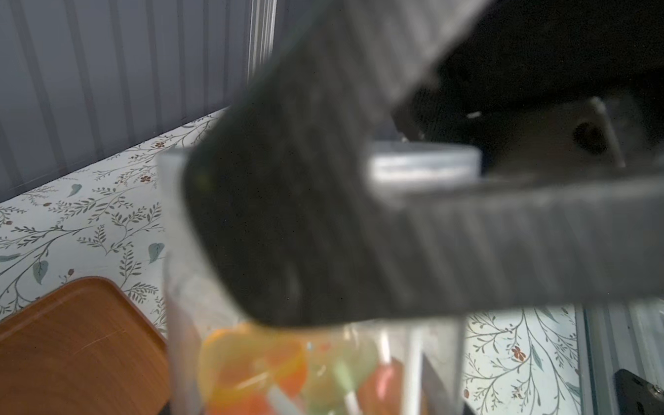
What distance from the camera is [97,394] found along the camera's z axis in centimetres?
29.3

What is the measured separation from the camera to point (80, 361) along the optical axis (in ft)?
1.007

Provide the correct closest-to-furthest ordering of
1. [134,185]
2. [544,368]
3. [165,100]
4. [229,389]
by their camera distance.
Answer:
[229,389] < [544,368] < [134,185] < [165,100]

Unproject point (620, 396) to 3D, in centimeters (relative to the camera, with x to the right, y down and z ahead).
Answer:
(32.3, 19.7, 41.5)

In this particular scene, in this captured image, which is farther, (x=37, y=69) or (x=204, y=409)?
(x=37, y=69)

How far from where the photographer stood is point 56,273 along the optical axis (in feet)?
1.180

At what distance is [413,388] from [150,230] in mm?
444

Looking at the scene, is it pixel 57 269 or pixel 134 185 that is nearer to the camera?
pixel 57 269

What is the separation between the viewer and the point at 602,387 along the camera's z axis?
428 millimetres

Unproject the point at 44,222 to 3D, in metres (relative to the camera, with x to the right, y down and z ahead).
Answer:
(-0.365, 0.017, 0.400)

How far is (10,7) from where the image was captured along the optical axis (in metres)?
0.331

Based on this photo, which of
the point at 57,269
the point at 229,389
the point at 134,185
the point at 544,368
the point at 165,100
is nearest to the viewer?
the point at 229,389

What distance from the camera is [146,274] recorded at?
38.7cm

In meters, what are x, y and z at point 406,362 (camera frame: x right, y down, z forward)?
(0.014, 0.027, 0.067)

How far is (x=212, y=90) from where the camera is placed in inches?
25.76

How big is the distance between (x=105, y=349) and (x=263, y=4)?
2.051 ft

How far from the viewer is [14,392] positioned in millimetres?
279

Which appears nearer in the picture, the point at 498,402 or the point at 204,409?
the point at 204,409

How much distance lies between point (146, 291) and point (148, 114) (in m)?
0.320

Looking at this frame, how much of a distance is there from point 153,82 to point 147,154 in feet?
0.380

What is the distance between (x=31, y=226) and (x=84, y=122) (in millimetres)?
155

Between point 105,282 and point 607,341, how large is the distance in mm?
632

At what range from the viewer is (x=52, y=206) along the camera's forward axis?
1.371ft
